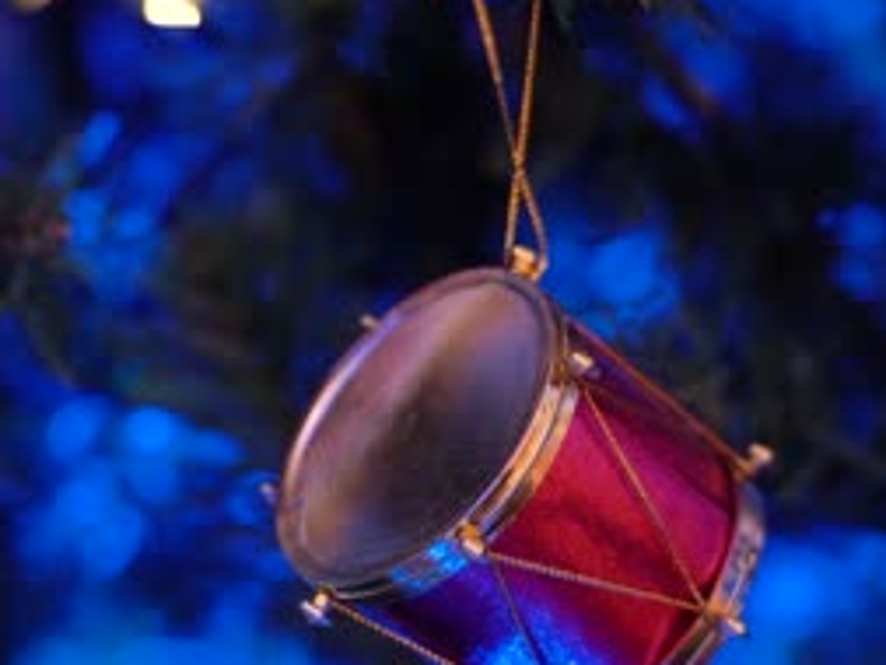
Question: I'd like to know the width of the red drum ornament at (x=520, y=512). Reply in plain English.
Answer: The red drum ornament at (x=520, y=512) is approximately 5 cm in width.

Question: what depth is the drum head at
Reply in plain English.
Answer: In camera coordinates, the drum head has a depth of 37 cm.

